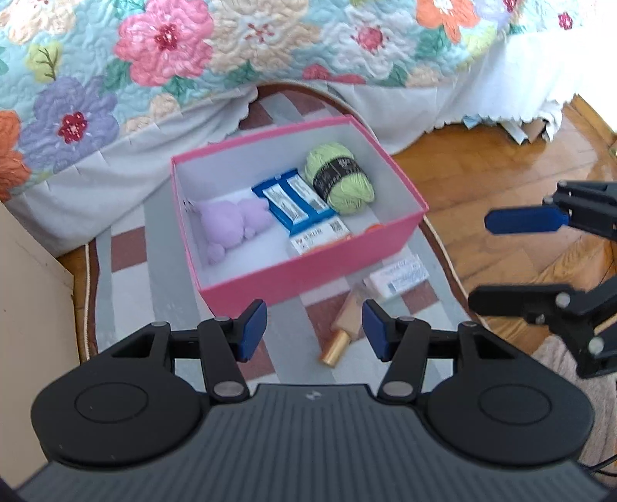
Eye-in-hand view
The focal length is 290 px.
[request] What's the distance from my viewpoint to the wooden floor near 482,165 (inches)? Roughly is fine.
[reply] around 22 in
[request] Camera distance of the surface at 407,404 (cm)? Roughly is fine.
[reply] around 6 cm
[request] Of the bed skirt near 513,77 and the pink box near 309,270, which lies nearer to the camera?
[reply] the pink box
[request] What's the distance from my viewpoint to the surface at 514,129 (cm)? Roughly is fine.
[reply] around 65 cm
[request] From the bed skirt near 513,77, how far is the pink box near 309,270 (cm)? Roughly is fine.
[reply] around 61 cm
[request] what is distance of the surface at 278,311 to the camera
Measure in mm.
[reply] around 354 mm
